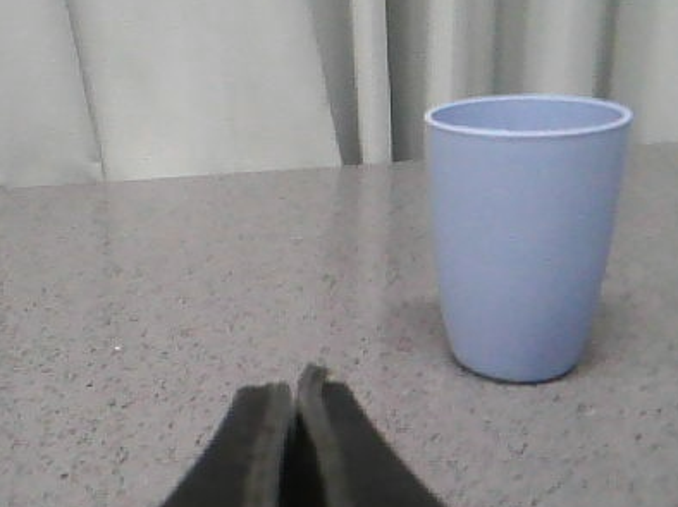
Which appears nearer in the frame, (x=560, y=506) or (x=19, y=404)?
(x=560, y=506)

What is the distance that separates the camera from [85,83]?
25.45 inches

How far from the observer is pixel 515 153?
0.996 feet

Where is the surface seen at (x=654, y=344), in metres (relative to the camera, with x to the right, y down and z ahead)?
(0.138, 0.040, 0.382)

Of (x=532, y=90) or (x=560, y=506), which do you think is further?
(x=532, y=90)

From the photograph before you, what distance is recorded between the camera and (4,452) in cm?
30.9

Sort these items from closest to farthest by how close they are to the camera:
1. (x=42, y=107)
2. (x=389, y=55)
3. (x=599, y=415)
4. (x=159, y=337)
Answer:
(x=599, y=415), (x=159, y=337), (x=42, y=107), (x=389, y=55)

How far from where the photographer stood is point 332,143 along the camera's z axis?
0.693m

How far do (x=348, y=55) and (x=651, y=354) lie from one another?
390 mm

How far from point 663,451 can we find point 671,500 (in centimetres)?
2.9

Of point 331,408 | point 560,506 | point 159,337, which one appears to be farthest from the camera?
point 159,337

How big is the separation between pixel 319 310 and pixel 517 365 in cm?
11.3

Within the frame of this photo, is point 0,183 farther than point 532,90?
No

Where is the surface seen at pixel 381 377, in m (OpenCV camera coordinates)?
(0.018, 0.052, 0.358)

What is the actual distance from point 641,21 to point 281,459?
0.717 meters

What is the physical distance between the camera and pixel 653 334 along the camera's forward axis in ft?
1.284

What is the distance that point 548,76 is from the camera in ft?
2.325

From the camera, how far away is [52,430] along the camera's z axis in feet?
1.057

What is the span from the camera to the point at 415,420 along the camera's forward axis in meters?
0.326

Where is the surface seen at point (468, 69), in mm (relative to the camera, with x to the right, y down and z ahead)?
(108, -153, 709)

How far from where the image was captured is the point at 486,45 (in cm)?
71.5

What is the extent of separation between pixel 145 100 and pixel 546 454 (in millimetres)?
460

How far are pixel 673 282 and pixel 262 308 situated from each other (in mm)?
212
